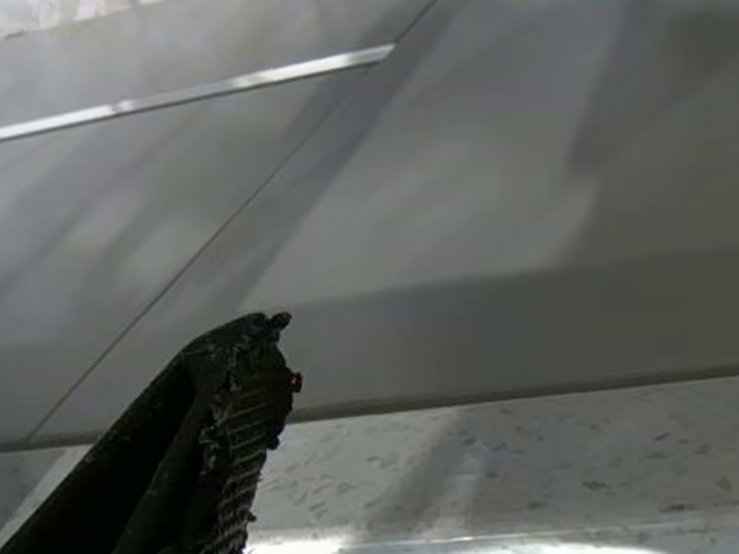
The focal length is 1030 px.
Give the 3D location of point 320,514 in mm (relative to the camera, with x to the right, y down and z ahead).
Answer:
(-9, 46, 199)

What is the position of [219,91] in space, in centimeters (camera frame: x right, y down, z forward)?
(-8.3, -10.5, 63.8)

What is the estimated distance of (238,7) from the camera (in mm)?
856

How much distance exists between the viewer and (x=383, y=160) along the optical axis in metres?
0.434

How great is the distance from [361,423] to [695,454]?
74 mm

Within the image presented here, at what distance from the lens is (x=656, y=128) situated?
14.64 inches

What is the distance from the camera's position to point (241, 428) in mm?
110

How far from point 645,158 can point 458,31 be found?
251 mm

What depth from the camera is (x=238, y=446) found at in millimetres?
108

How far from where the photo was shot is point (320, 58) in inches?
24.55

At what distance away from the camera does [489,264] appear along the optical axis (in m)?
0.321

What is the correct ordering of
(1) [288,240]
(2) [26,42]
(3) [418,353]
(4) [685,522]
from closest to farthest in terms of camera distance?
(4) [685,522] < (3) [418,353] < (1) [288,240] < (2) [26,42]

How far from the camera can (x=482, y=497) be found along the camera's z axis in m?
0.186

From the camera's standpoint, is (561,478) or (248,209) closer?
(561,478)

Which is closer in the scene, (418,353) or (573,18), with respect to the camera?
(418,353)

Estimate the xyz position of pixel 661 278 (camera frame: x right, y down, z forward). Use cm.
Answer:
(8.1, 0.0, 28.0)

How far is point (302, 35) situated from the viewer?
689mm

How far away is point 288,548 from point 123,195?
328mm

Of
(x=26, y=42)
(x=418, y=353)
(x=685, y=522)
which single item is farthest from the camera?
(x=26, y=42)

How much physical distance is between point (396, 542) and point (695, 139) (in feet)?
0.725

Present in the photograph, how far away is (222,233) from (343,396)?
15.9cm

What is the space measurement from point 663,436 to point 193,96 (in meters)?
0.505
